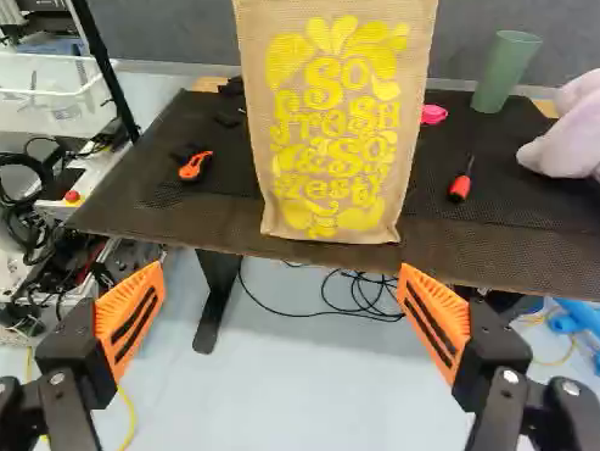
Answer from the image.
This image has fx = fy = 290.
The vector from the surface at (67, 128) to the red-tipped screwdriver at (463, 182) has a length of 0.91 m.
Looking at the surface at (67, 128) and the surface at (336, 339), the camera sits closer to the surface at (67, 128).
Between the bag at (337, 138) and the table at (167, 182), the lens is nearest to the bag.
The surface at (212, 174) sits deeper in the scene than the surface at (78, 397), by 0.47 m.
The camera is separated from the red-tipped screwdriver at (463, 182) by 0.53 m.
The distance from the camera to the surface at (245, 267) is 1.15 m.
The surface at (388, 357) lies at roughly 0.97 m from the camera.
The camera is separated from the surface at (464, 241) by 0.48 m.
